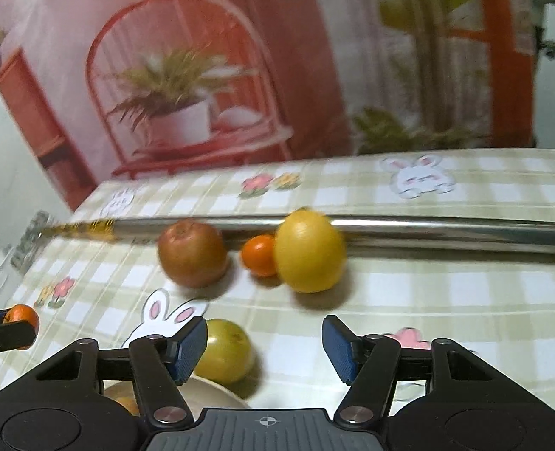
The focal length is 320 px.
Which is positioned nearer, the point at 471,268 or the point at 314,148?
the point at 471,268

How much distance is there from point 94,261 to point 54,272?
10.0cm

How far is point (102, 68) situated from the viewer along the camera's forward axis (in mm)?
555

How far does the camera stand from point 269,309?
258mm

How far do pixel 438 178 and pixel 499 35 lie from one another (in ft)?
1.19

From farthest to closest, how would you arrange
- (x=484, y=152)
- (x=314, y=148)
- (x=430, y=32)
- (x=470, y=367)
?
(x=314, y=148) → (x=430, y=32) → (x=484, y=152) → (x=470, y=367)

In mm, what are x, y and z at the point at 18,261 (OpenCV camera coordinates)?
(-566, 68, 522)

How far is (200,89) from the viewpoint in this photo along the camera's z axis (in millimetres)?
581

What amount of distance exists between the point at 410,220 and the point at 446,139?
0.41m

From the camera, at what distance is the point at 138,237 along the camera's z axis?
0.38m

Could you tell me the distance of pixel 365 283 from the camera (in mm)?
249

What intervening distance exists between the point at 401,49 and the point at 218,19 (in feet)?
1.07

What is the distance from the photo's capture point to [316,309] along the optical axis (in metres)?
0.24

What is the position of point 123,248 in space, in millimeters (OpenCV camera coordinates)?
(-208, 29, 392)

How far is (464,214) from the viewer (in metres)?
0.28

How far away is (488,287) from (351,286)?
0.379 feet

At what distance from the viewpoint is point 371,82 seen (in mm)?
519

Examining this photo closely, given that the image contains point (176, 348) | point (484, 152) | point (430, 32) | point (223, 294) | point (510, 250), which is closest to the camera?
point (176, 348)

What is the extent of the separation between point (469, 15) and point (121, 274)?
67.1 cm

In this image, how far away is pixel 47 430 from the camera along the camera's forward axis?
0.04m

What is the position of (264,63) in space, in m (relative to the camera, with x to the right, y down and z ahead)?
(-0.022, -0.298, 0.529)

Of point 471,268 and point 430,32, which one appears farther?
point 430,32
